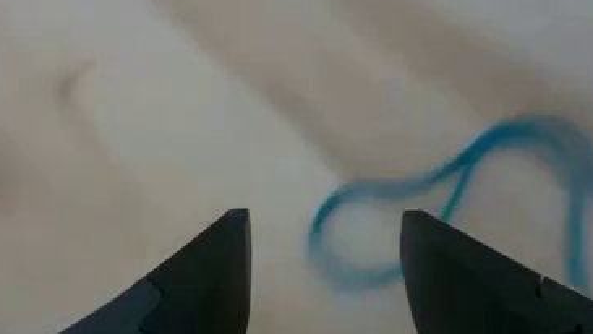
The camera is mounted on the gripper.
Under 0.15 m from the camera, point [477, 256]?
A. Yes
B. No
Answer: A
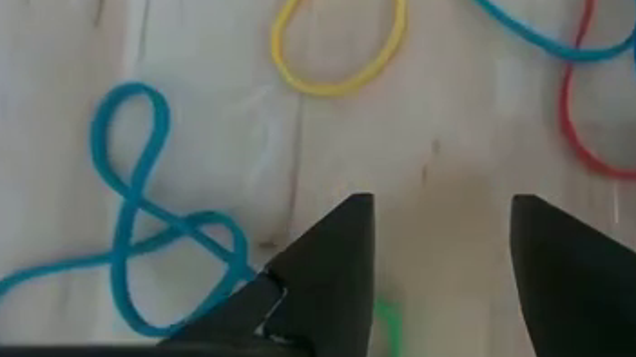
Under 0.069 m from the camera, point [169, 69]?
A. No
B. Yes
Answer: A
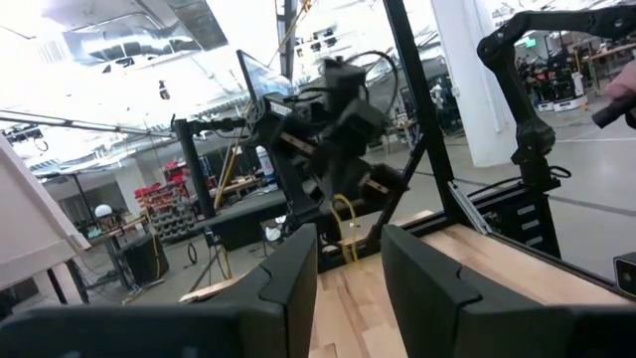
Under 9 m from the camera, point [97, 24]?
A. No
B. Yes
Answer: B
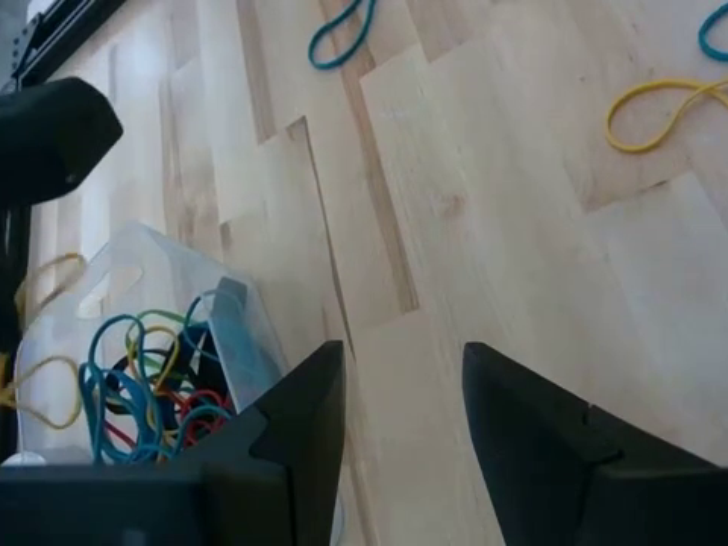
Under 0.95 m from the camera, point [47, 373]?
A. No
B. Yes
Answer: B
